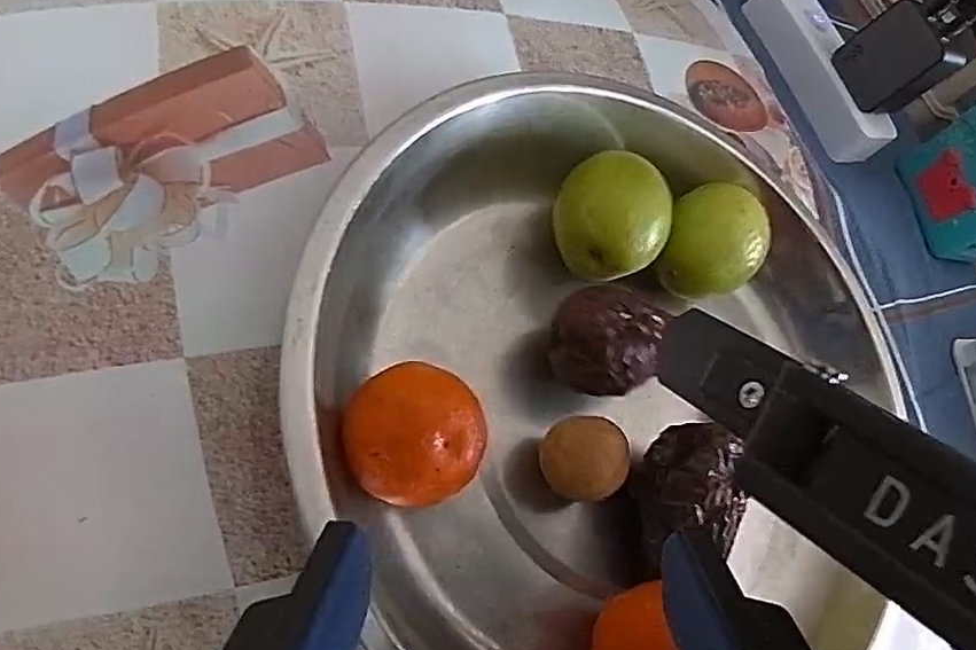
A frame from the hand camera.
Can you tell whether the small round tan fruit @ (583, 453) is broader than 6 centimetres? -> nope
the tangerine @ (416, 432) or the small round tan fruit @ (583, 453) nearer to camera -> the tangerine
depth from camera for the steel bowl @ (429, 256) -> 21.0 centimetres
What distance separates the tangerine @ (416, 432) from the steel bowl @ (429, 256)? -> 6.8 centimetres
